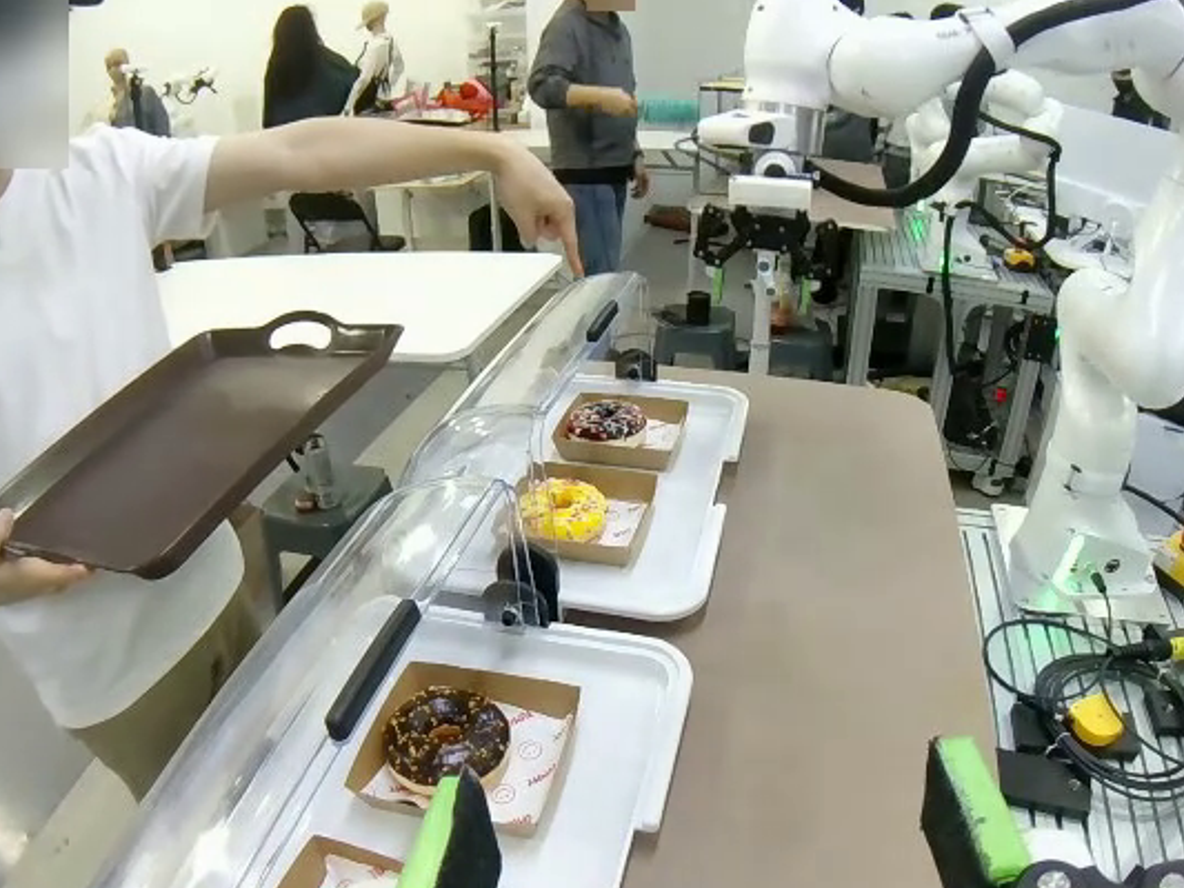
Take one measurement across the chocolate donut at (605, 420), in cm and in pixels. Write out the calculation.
Actual size ≈ 9.3 cm
Edges: (569, 420), (647, 420)
Apparent size = 647 - 569 = 78 px
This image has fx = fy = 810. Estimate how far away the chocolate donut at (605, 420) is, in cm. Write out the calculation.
Depth = focal length · actual size / apparent size = 810 · 9.3 / 78 = 96.6 cm
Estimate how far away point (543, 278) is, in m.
1.542
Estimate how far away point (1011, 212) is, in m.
2.561
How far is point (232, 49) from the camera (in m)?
3.592
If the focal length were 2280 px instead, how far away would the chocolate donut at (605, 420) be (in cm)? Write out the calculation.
Depth = focal length · actual size / apparent size = 2280 · 9.3 / 78 = 271.8 cm
